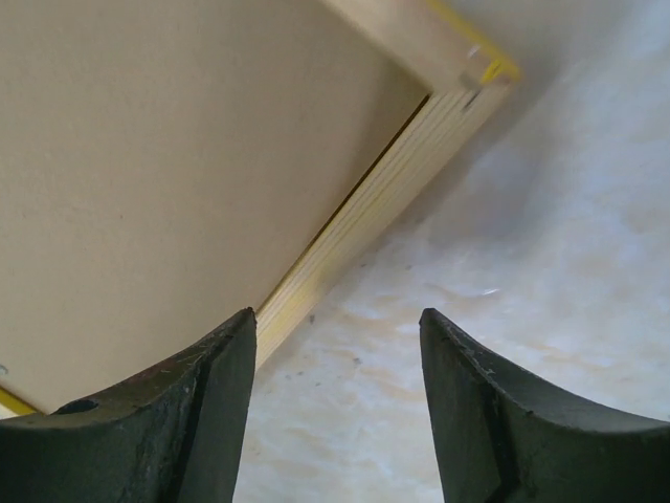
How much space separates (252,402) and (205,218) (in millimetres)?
115

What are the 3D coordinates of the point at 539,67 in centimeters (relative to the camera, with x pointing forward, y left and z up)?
(12.7, -5.9, 5.3)

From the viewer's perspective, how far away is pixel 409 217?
16.3 centimetres

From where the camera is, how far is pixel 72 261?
21.6 cm

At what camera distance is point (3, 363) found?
28.3 centimetres

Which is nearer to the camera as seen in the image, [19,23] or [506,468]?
[506,468]

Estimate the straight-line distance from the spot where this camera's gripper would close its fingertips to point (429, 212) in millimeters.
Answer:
49

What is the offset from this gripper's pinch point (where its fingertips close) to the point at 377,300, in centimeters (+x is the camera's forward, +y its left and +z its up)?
(3.8, -1.6, 0.1)

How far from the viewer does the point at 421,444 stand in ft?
0.741

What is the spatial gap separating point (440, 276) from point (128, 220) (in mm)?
132

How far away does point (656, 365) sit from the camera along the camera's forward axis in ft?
0.542

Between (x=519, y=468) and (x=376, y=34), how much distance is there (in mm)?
114

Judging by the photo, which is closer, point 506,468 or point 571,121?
point 506,468

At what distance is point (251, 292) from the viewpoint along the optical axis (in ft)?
0.652

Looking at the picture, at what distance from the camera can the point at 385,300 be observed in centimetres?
18.6

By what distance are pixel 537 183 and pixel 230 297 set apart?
13.3 cm

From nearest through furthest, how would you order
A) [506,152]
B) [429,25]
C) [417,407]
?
[429,25], [506,152], [417,407]

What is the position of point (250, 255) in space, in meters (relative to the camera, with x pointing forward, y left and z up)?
(0.188, 0.034, -0.002)

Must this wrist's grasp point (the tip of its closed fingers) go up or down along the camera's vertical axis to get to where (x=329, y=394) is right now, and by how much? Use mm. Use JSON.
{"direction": "down", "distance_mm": 50}

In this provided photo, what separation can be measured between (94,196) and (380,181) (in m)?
0.123

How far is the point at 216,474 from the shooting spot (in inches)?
3.93

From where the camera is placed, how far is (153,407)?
72 mm

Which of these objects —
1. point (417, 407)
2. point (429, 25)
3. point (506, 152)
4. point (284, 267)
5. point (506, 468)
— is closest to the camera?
point (506, 468)

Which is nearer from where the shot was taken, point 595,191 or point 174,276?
point 595,191

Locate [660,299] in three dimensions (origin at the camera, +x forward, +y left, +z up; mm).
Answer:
(152, -113, -17)

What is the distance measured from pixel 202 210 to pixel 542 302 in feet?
0.446

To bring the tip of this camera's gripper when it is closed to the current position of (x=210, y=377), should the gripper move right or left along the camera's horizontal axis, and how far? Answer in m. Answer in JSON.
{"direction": "left", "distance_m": 0.027}
